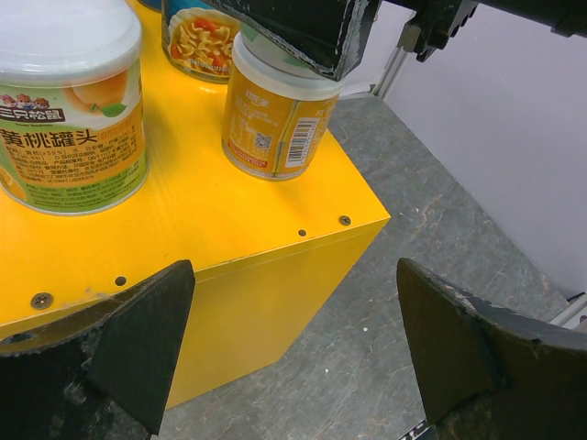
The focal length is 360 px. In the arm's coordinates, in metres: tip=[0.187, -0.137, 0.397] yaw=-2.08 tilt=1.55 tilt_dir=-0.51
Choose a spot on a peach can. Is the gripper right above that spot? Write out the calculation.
Peach can: at (69, 102)
Where the gripper would land: (215, 422)
Gap right in the picture ≈ -0.095 m
Gap up in the picture ≈ 0.042 m
Picture right, in the arm's axes = (cos(yaw), sin(yaw)) = (cos(-2.08), sin(-2.08)) = (-0.487, -0.873)
Picture up, in the arm's axes = (-sin(yaw), cos(yaw)) = (0.873, -0.487)
Move = gap right × picture right + gap up × picture up = -0.095 × (-0.487, -0.873) + 0.042 × (0.873, -0.487) = (0.083, 0.062) m
Target = tip + move = (0.187, -0.137) + (0.083, 0.062) = (0.270, -0.075) m
Distance to move = √(0.083² + 0.062²) = 0.104 m
Lined up (within 0.02 m)? 0.104 ≥ 0.02, so no
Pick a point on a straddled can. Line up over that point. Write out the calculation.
Straddled can: at (271, 120)
Where the gripper would land: (215, 422)
Gap right in the picture ≈ -0.014 m (measured in the arm's xy plane; from this camera angle, the point appears right of the landing spot)
Gap up in the picture ≈ 0.092 m
Picture right, in the arm's axes = (cos(yaw), sin(yaw)) = (cos(-2.08), sin(-2.08)) = (-0.487, -0.873)
Picture up, in the arm's axes = (-sin(yaw), cos(yaw)) = (0.873, -0.487)
Move = gap right × picture right + gap up × picture up = -0.014 × (-0.487, -0.873) + 0.092 × (0.873, -0.487) = (0.087, -0.033) m
Target = tip + move = (0.187, -0.137) + (0.087, -0.033) = (0.274, -0.170) m
Distance to move = √(0.087² + (-0.033)²) = 0.093 m
Lined up already (within 0.02 m)? 0.093 ≥ 0.02, so no
